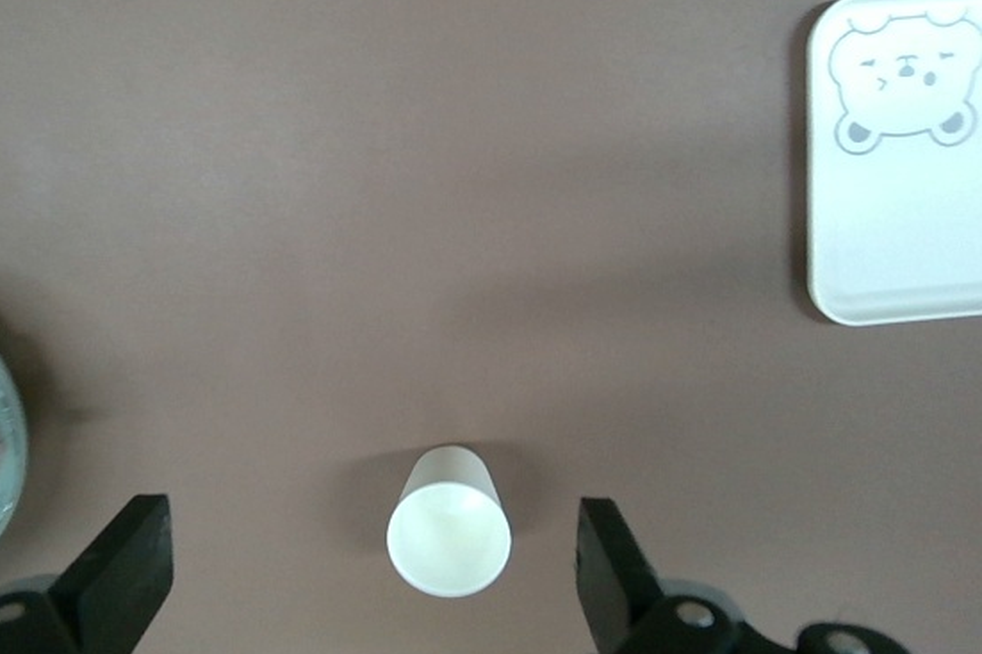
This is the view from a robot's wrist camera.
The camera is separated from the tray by 17.9 inches.
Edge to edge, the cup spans 3.0 inches.
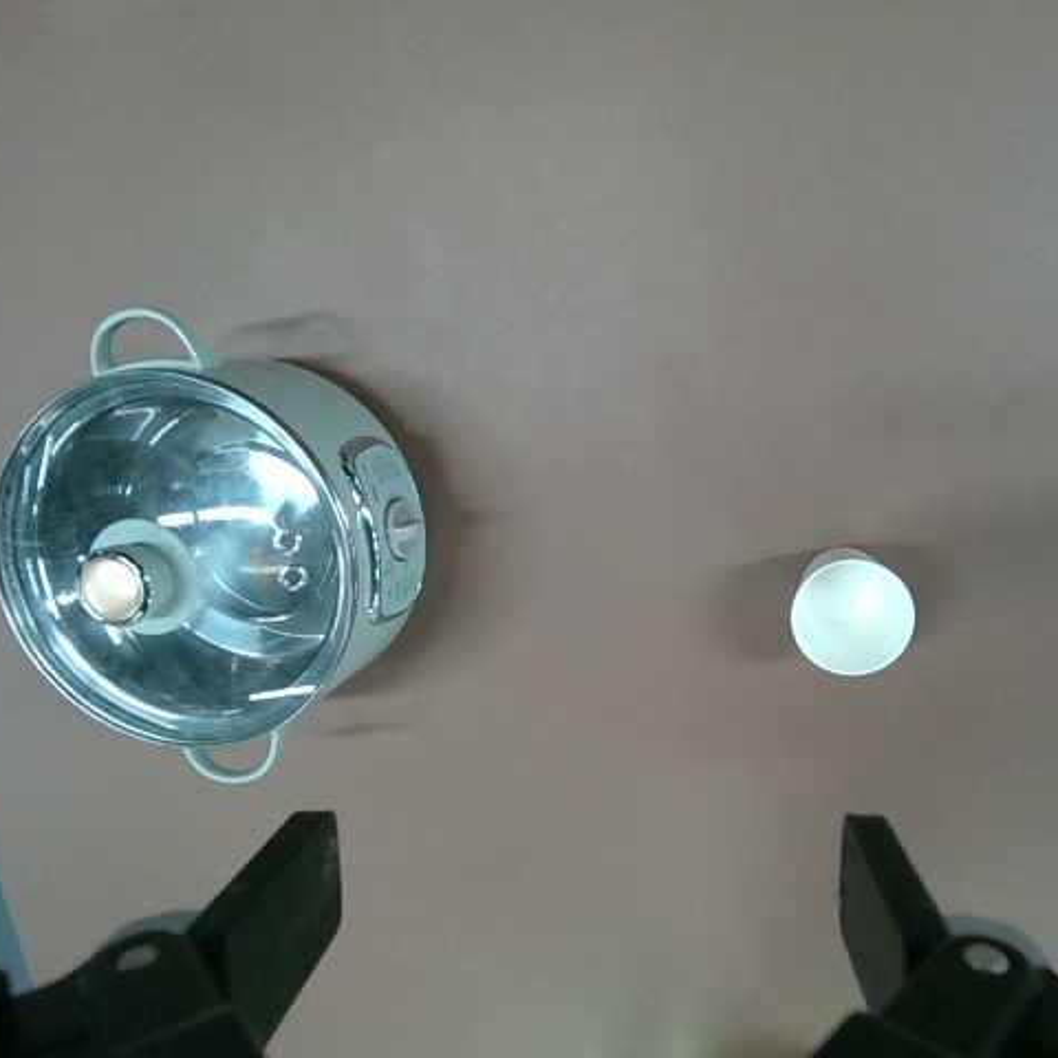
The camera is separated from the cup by 21.4 inches.
